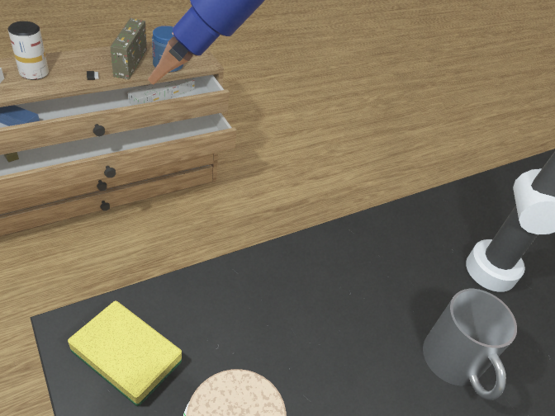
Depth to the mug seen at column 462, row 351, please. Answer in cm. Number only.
55.6

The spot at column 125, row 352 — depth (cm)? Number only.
55.0

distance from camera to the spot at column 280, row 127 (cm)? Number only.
197.7

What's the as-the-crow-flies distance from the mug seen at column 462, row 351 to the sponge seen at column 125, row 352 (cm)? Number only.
37.1

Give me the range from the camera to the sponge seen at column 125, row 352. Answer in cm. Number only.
55.1

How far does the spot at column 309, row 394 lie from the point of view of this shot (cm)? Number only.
57.0

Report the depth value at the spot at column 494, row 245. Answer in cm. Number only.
68.9

